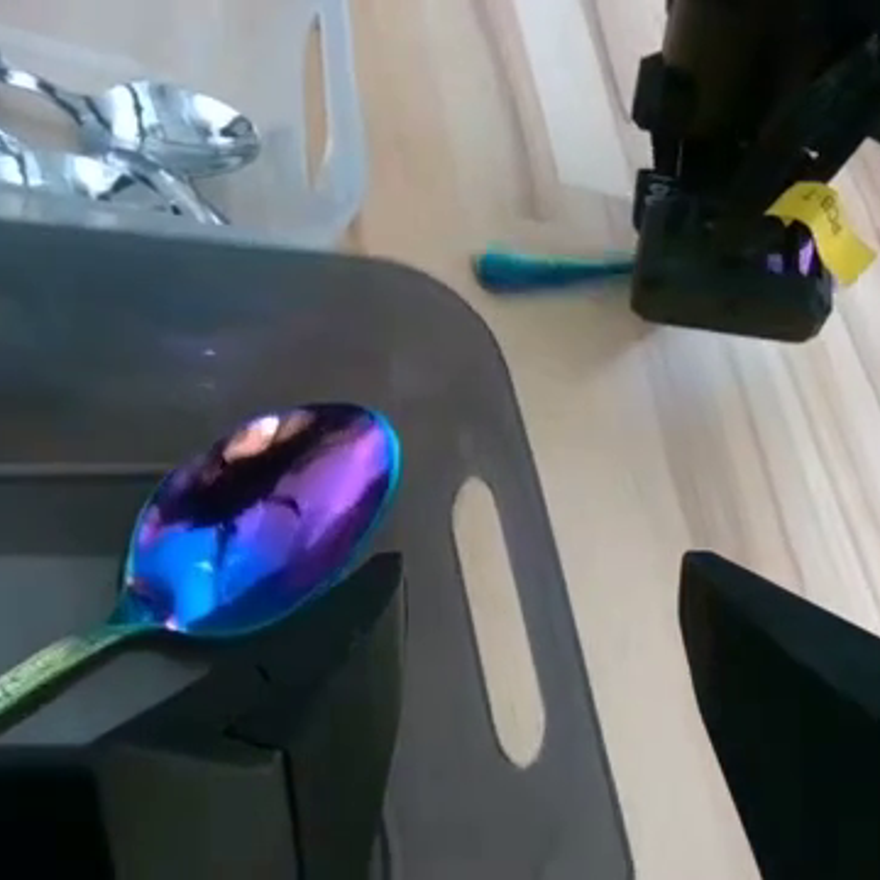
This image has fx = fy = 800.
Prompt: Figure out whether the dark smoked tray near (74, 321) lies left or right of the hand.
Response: left

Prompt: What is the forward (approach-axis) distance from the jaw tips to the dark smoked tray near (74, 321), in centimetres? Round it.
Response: around 5 centimetres

